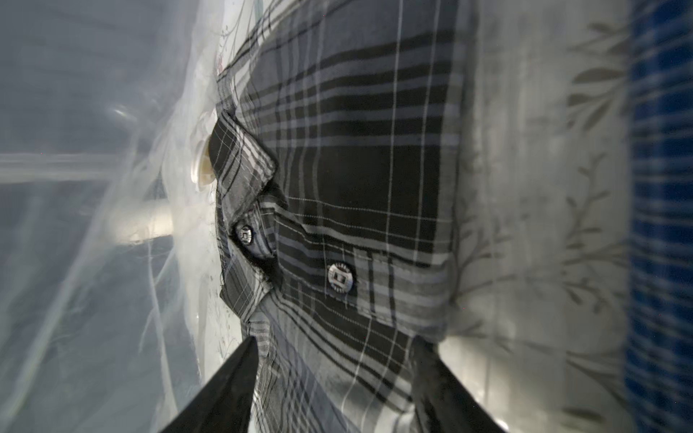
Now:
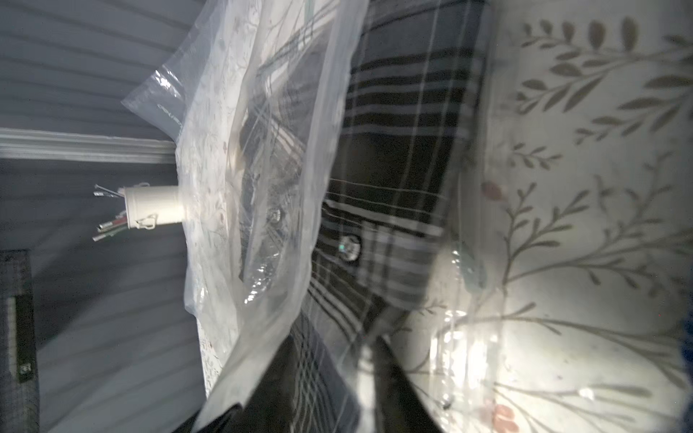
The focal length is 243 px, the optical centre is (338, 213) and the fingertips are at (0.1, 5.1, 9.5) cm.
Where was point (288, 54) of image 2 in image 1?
[249, 51]
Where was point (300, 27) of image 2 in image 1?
[255, 23]
